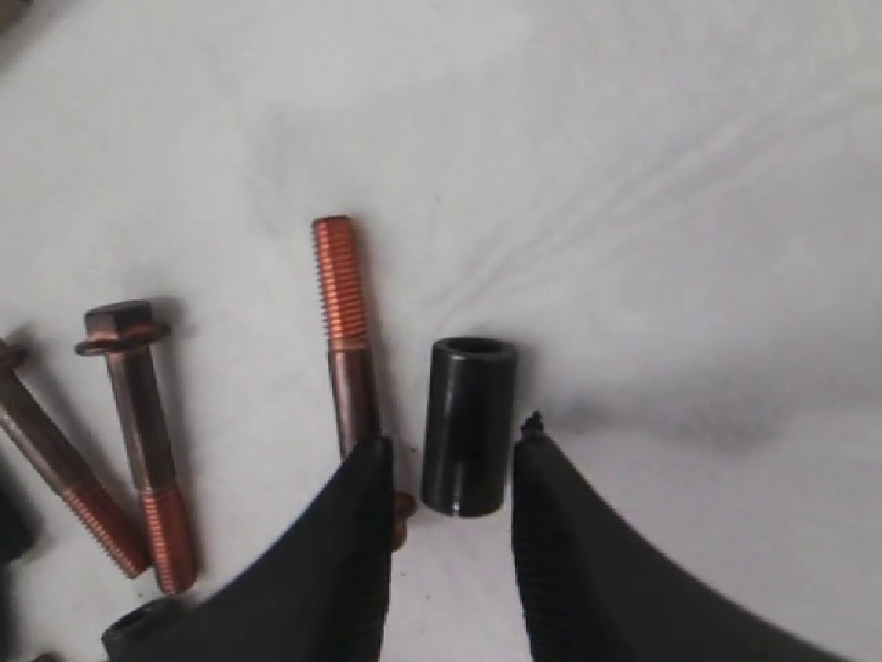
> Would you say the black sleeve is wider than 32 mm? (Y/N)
N.
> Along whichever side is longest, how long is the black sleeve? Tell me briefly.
I'd guess 37 mm.
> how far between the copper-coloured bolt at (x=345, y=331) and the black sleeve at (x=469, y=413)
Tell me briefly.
Just about 34 mm.
